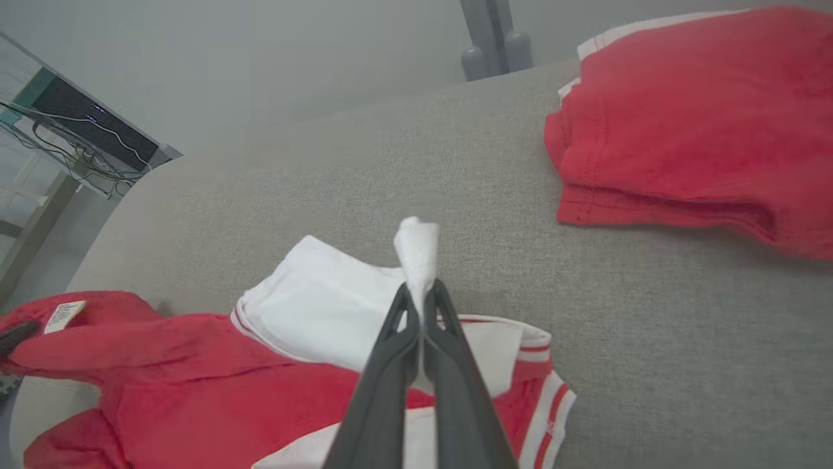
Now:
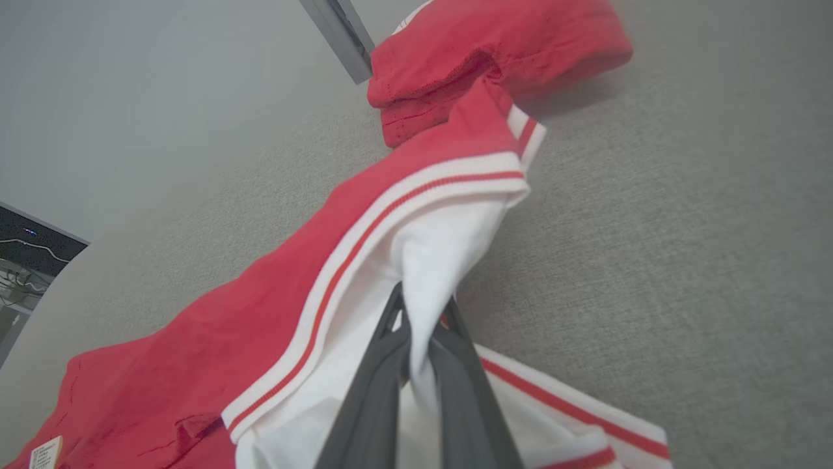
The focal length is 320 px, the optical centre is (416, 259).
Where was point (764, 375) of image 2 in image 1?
out of view
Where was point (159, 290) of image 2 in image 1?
[253, 275]
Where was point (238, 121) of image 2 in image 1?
[331, 54]
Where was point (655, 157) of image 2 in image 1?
out of view
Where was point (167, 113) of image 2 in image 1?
[258, 28]
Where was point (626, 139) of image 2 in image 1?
out of view
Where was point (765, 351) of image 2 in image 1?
out of view
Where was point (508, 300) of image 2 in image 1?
out of view
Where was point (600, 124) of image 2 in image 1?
out of view
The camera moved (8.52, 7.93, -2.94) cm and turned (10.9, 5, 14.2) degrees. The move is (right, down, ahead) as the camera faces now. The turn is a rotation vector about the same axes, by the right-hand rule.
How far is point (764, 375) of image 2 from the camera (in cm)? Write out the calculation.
In image 1: out of view, so can't triangulate
Depth ≈ 9.9 cm
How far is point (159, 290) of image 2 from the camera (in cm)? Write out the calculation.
In image 1: (253, 275)
Lens distortion: small
With the camera's turn undone = (253, 275) rotated by (-10.9, -5, -14.2) degrees = (226, 387)
Parallax in y = 387 - 290 = 97 px
Pixels from centre = 387 - 259 = 128 px
Depth = (focal length * move down - pixels from centre * move ahead) / parallax = (320 * 7.93 - 128 * (-2.94)) / 97 = (2537.6 - (-376.32)) / 97 = 2913.92 / 97 = 30.0 cm
